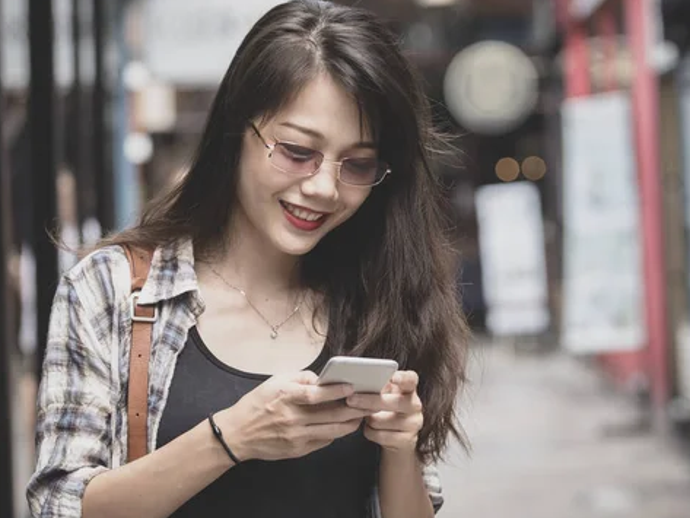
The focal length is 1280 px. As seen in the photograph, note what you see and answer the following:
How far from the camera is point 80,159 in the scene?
6.63m

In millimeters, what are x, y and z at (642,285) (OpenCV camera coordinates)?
(2560, 226, 10980)

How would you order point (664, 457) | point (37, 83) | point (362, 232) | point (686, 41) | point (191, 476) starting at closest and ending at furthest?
point (191, 476) < point (362, 232) < point (37, 83) < point (686, 41) < point (664, 457)

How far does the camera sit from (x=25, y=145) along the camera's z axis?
202 inches

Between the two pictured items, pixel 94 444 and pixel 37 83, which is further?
pixel 37 83

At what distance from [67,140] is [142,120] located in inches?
229

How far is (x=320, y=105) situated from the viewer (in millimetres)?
2142

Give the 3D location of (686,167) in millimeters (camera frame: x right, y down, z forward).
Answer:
(2528, -681, 9454)

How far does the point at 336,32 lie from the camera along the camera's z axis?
7.13ft

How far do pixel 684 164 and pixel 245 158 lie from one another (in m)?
7.79

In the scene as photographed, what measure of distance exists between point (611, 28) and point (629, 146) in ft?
8.47

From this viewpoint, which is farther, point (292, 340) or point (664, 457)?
point (664, 457)

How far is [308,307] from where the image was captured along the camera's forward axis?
2.35 m

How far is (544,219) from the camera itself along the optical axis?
1920cm

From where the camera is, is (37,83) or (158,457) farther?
(37,83)

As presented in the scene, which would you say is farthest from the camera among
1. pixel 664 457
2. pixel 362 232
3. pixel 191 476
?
pixel 664 457

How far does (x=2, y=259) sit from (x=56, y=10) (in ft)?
5.75

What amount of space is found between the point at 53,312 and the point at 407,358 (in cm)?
63

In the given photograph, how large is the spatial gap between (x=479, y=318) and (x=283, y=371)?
1590cm

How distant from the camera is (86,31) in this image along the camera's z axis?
21.9 ft

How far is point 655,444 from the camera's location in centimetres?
955

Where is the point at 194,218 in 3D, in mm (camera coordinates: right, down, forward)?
(-272, -74, 2303)

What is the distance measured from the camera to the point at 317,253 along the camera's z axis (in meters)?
2.44
